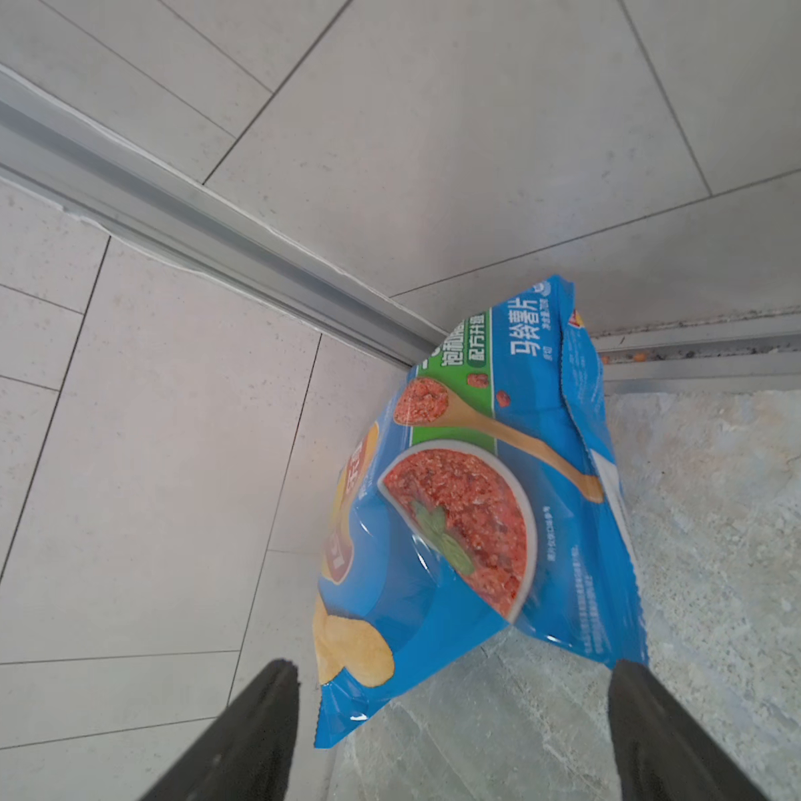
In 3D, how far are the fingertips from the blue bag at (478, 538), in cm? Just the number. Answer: 5.5
